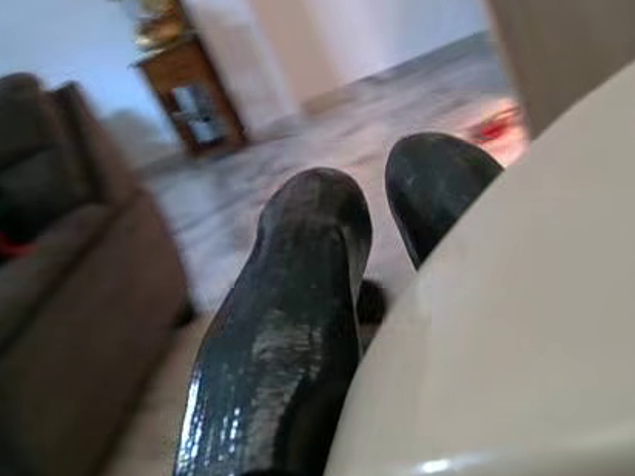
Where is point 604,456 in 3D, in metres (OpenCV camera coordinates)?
(0.025, 0.019, 0.054)

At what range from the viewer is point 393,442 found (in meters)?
0.07

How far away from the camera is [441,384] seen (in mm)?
71

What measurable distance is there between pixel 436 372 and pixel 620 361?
2.2 cm

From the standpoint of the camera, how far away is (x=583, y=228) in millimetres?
70

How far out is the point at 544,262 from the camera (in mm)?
71

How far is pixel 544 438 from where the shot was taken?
0.189ft

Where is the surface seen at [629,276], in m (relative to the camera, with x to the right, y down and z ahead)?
(0.031, 0.004, 0.062)

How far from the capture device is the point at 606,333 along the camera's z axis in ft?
0.20

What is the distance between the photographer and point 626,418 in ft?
0.18

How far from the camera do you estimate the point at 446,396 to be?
0.07m

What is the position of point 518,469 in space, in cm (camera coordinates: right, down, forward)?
(1.9, 2.1, 5.9)

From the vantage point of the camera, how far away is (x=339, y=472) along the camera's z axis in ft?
0.25
